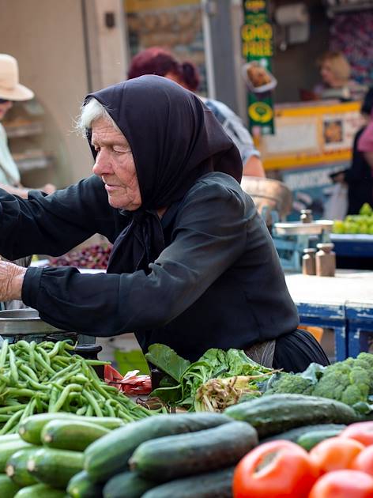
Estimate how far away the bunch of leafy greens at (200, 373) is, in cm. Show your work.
Opposite edges: (149, 365), (271, 373)
Real span ~ 36.2 cm
Span in the image = sqrt((271 - 149)**2 + (373 - 365)**2) = 122 px
Focal length ~ 1040 px
Depth = focal length * real span / span in the image = 1040 * 36.2 / 122 = 308.6 cm
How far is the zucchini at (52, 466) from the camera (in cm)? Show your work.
Opposite edges: (27, 466), (83, 466)
Real span ~ 12.4 cm
Span in the image = 83 - 27 = 56 px
Depth = focal length * real span / span in the image = 1040 * 12.4 / 56 = 230.3 cm
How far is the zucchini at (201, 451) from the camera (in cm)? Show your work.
Opposite edges: (129, 467), (258, 438)
Real span ~ 27.1 cm
Span in the image = sqrt((258 - 129)**2 + (467 - 438)**2) = 132 px
Depth = focal length * real span / span in the image = 1040 * 27.1 / 132 = 213.5 cm
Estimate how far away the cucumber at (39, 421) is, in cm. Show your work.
Opposite edges: (20, 437), (120, 418)
Real span ~ 24.0 cm
Span in the image = sqrt((120 - 20)**2 + (437 - 418)**2) = 102 px
Depth = focal length * real span / span in the image = 1040 * 24.0 / 102 = 244.7 cm
